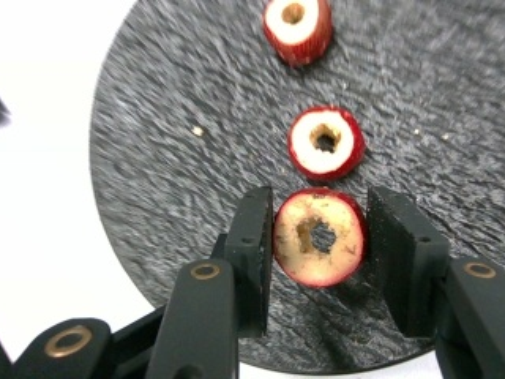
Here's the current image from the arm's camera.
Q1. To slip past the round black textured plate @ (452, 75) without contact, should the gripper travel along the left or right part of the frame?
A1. left

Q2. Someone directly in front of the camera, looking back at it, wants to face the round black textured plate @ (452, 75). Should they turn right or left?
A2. left

